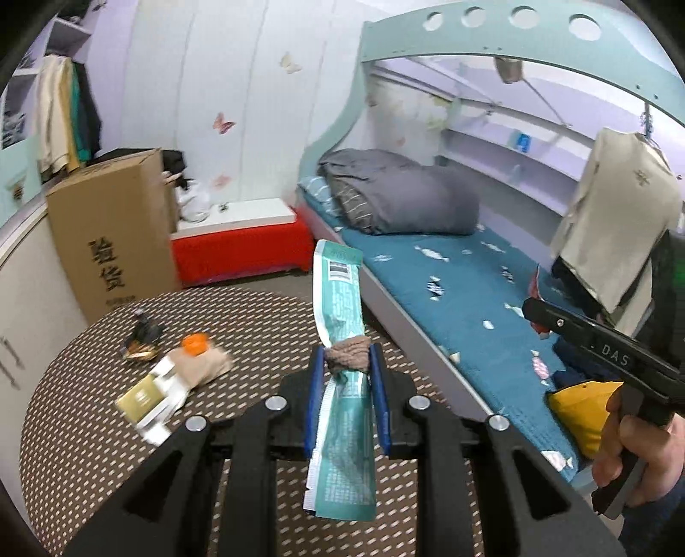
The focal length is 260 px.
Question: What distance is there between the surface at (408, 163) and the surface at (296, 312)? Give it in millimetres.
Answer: 1551mm or so.

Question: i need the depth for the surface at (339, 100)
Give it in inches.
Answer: Depth: 52.4in.

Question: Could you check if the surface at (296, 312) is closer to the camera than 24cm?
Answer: no

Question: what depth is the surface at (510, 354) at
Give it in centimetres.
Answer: 70.9cm, roughly.

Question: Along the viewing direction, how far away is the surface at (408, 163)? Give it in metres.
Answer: It's roughly 1.562m from the lens.

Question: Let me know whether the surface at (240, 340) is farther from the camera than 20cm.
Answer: yes

